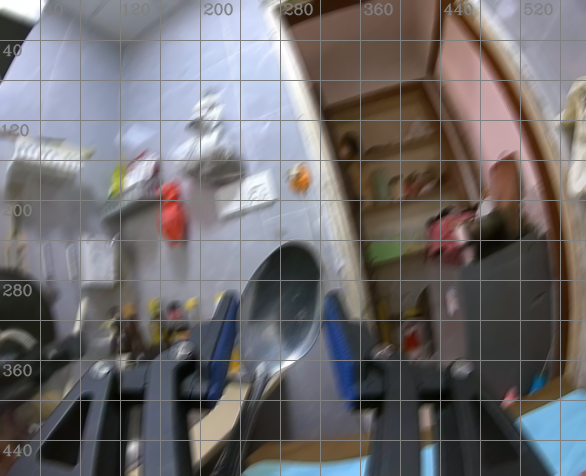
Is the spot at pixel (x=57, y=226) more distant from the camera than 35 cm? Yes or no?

yes

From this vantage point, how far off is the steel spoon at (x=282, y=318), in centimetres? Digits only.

10.6

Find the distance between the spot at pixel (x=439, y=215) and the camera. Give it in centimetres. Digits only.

172.7

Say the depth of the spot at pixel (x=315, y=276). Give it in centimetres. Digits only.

11.9

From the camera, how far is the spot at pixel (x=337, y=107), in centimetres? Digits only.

190.4

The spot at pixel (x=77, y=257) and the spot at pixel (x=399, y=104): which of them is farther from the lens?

spot at pixel (x=399, y=104)

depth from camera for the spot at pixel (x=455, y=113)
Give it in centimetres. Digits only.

147.7

